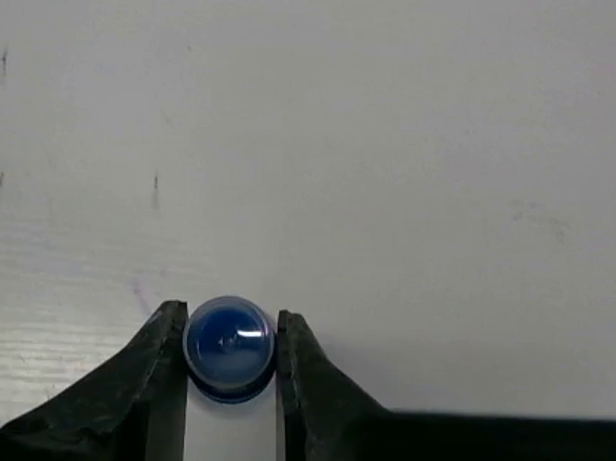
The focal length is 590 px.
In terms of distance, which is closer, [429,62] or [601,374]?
[601,374]

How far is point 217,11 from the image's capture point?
273 millimetres

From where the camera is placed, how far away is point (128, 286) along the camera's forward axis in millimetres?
232

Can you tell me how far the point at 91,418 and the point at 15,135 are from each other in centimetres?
19.9

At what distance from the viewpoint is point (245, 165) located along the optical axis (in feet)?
0.840

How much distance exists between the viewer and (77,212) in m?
0.235

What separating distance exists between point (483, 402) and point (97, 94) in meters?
0.212

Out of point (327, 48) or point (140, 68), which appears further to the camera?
point (327, 48)

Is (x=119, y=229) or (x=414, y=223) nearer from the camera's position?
(x=119, y=229)

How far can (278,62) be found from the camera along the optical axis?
27.2cm

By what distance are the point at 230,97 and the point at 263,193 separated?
0.155 ft

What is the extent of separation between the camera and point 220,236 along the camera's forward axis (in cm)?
24.5

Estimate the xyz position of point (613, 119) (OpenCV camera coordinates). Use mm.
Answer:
(150, -54, 302)

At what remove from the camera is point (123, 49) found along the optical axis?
259 millimetres

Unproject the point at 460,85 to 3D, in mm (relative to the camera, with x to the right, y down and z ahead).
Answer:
(72, -69, 289)

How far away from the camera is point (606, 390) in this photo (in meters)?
0.262

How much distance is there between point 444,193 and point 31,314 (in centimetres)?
18.5
